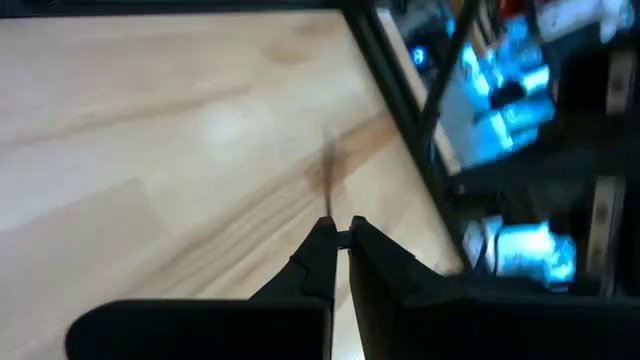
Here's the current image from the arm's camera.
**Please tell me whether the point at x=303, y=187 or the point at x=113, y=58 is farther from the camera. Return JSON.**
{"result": "point at x=303, y=187"}

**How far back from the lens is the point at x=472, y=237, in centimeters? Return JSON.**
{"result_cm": 52.5}

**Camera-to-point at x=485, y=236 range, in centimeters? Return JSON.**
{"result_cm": 53.6}

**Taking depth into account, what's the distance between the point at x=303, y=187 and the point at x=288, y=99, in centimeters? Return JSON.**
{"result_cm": 9.0}

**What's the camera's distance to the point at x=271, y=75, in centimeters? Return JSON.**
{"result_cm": 31.4}

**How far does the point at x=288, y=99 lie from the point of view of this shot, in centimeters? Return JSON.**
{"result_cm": 32.3}

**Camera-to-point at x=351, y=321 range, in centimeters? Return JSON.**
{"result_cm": 30.3}

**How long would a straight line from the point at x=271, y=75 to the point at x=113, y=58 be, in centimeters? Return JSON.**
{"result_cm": 13.9}

